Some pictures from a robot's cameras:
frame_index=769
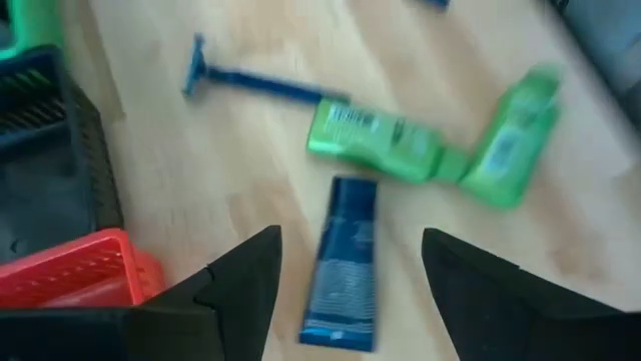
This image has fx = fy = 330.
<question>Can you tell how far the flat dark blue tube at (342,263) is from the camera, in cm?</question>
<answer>18.5 centimeters</answer>
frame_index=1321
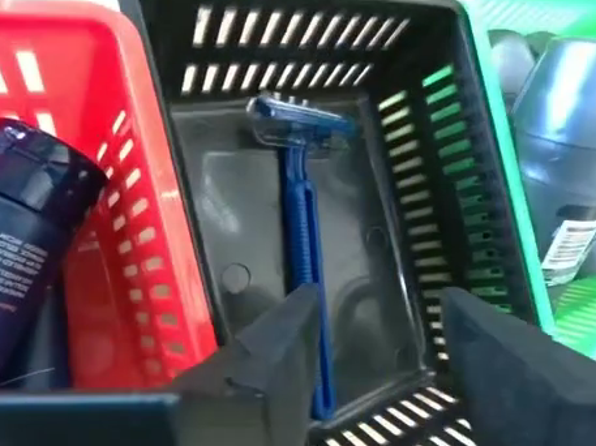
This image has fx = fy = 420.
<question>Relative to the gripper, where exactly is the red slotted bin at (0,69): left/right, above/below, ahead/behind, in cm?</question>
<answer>left 8.7 centimeters; up 5.7 centimeters; forward 0.3 centimeters</answer>
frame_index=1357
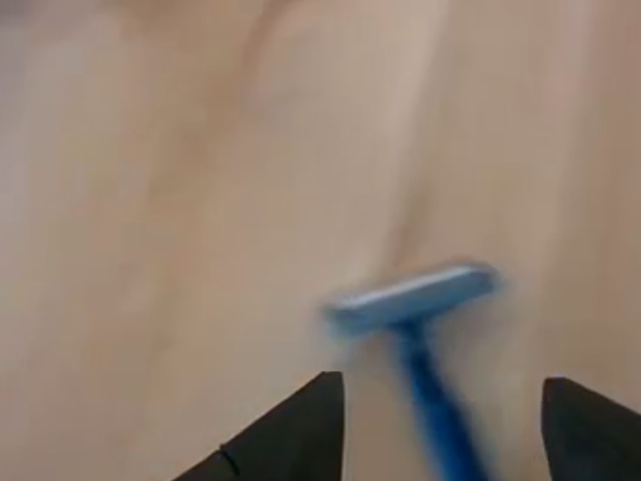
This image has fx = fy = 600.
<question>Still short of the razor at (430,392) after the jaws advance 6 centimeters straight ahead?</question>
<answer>no</answer>
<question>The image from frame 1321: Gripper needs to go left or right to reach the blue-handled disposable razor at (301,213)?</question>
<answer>left</answer>
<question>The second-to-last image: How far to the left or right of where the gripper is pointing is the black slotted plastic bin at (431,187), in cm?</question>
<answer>right 2.6 centimeters</answer>
